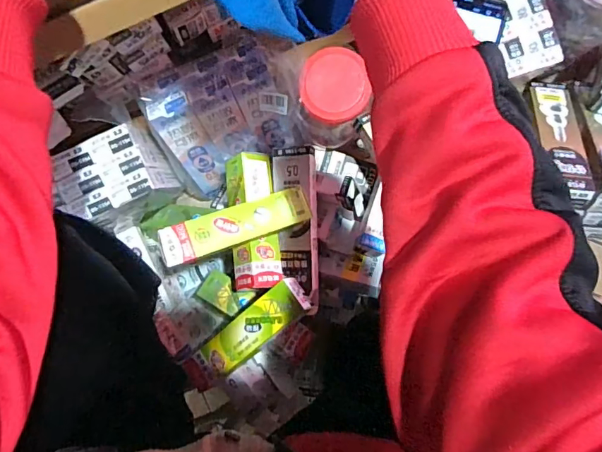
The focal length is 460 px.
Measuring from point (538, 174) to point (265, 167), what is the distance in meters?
0.417

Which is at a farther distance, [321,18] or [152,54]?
[152,54]

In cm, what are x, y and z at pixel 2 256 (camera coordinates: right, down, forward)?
(-17.7, 1.8, 27.3)

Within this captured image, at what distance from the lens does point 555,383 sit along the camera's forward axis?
0.691 feet

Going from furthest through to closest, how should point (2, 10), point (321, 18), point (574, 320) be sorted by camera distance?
point (321, 18), point (2, 10), point (574, 320)

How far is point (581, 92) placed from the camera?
631 mm

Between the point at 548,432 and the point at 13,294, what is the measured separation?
0.974 feet

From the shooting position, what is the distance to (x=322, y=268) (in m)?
0.631

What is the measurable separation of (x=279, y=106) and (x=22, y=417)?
1.494 feet

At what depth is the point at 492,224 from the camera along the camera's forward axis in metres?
0.260

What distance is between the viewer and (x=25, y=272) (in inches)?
11.15

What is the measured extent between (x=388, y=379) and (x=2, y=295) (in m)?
0.238

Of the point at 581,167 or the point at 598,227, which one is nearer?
the point at 581,167

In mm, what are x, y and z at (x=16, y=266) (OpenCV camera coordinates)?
(-172, 25, 279)

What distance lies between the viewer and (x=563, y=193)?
0.882 feet

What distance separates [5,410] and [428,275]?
262 millimetres

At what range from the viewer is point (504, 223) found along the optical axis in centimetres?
25.9

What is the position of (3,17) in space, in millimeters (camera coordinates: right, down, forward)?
(-177, -124, 274)

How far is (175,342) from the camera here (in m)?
0.633

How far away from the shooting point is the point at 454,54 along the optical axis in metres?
0.267

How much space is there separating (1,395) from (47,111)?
17.5 cm

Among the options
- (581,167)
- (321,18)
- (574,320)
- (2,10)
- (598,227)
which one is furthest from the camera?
(598,227)

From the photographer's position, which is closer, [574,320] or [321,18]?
[574,320]
